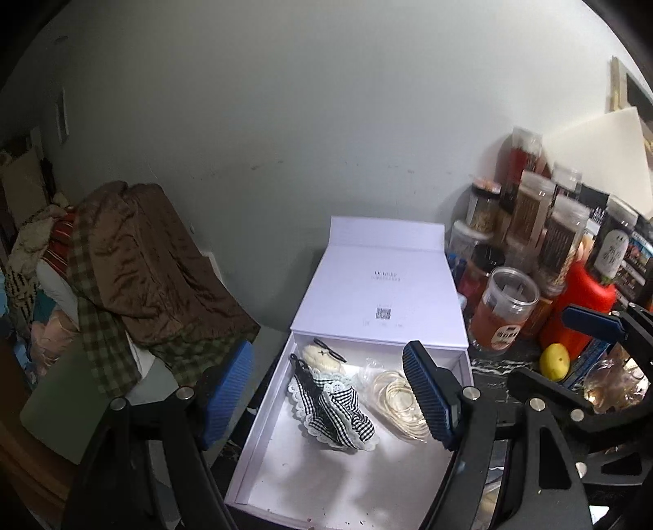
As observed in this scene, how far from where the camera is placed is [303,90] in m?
0.391

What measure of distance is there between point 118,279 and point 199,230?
327 mm

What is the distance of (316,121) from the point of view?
0.425m

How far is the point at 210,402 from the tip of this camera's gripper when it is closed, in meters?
0.074

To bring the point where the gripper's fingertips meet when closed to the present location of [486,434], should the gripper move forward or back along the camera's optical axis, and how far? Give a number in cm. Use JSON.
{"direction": "back", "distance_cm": 8.0}

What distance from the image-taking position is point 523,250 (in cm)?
29.4

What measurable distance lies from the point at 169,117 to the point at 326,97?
468 mm

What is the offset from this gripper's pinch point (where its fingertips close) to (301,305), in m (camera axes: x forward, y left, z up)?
(0.209, 0.032, -0.006)

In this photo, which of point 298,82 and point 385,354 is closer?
point 385,354

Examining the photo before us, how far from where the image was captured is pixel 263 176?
0.539 meters

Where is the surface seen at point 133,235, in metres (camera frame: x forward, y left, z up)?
(0.497, 0.491, 0.103)

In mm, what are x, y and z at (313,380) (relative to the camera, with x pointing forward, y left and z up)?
(256, 13, -114)

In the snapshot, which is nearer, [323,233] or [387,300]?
[387,300]

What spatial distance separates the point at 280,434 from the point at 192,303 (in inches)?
21.71

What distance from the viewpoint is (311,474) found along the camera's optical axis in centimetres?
20.6

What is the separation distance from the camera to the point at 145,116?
514 millimetres

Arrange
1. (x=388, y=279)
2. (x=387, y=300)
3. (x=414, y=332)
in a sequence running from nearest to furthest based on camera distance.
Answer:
(x=414, y=332) → (x=387, y=300) → (x=388, y=279)

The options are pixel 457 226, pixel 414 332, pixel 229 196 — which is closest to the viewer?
pixel 414 332

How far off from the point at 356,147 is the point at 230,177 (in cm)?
32.8

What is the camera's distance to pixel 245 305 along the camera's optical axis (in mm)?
863

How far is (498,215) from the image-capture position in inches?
14.41

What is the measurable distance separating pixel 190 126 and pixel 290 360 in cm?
62.4

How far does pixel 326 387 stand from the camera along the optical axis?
9.45 inches

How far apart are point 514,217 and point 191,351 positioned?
802 mm

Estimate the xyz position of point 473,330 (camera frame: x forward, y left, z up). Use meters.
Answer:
(0.328, -0.225, -0.083)

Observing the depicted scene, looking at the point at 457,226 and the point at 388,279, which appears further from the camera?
the point at 457,226

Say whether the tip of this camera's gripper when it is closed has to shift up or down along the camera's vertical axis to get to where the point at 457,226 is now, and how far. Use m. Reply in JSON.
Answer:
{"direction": "up", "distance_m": 0.127}
